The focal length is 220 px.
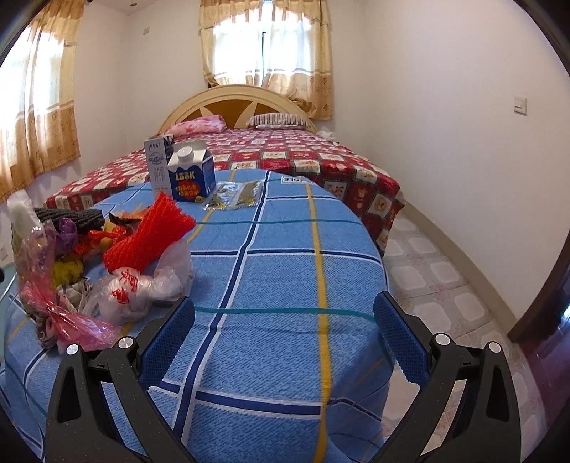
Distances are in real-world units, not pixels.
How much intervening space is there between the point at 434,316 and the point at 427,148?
3.993ft

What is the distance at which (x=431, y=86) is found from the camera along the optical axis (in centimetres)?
105.8

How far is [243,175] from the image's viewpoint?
45.9cm

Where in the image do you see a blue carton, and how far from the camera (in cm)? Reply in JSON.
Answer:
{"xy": [192, 175], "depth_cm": 36.1}

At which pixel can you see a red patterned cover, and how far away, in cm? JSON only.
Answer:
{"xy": [303, 156], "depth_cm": 69.1}

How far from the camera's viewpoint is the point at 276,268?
209 millimetres

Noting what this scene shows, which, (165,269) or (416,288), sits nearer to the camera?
(165,269)

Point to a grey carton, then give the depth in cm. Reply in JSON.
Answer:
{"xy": [156, 164], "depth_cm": 36.5}

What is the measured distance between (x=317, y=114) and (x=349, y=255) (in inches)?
99.16

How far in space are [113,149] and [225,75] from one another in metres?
1.654

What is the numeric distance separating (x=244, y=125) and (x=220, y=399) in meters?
2.606

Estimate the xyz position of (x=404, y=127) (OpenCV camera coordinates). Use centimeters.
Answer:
(108.1, -93.0, 155.0)

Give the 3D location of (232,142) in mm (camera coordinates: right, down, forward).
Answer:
(-290, -531, 1186)

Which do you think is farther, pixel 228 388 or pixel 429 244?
pixel 429 244

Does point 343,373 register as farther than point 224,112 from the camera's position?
No

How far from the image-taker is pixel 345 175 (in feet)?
2.060

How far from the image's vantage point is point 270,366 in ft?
0.382

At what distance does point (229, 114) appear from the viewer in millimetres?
2227

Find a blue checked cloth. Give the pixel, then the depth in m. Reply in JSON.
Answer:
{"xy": [285, 285], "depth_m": 0.188}

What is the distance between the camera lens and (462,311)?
0.779 m

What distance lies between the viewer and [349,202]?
2.203 ft
